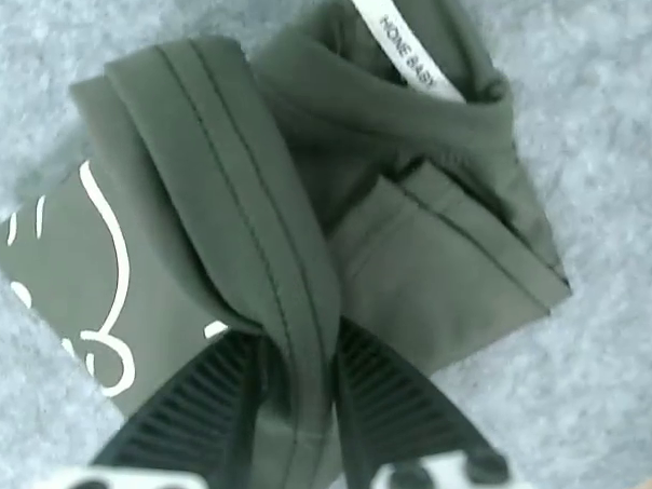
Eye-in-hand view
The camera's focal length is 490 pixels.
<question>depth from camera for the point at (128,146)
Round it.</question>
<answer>11cm.</answer>
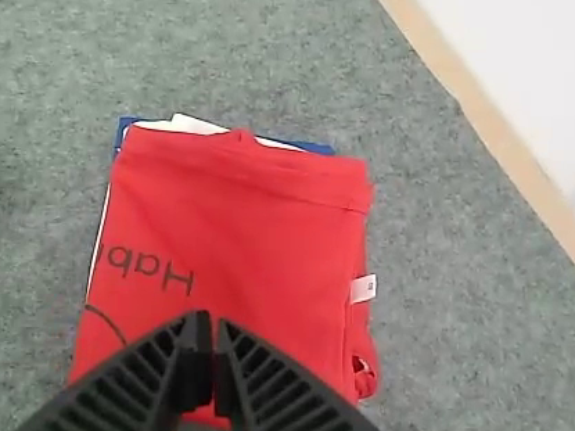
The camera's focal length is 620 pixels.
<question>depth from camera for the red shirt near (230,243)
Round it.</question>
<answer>35cm.</answer>
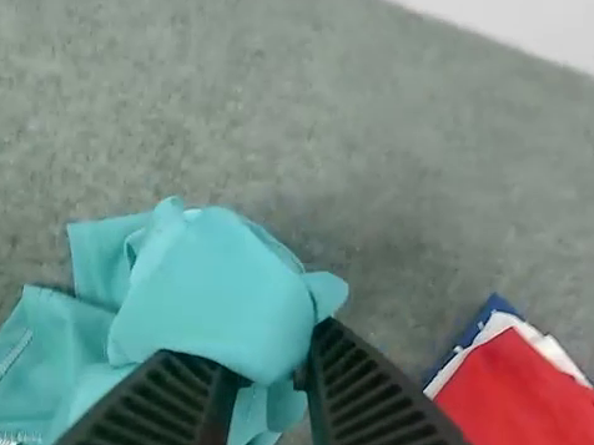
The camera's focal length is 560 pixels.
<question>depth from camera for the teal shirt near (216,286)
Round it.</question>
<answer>12cm.</answer>
